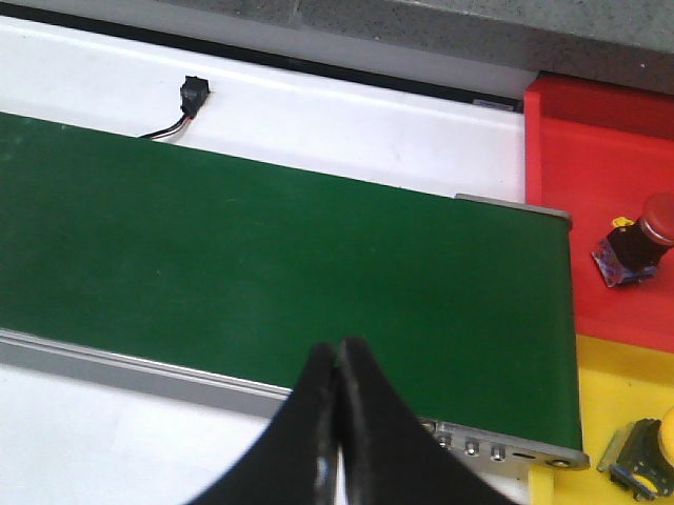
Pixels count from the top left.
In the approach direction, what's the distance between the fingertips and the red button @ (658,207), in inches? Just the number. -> 9.2
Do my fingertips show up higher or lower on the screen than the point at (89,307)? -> lower
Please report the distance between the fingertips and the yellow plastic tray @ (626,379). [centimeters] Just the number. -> 31.9
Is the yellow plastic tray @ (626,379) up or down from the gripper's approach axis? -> down
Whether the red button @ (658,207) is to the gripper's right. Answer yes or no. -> yes
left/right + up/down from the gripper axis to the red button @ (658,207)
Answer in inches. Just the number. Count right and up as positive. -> [8.2, -1.2]
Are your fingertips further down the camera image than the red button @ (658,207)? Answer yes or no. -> yes
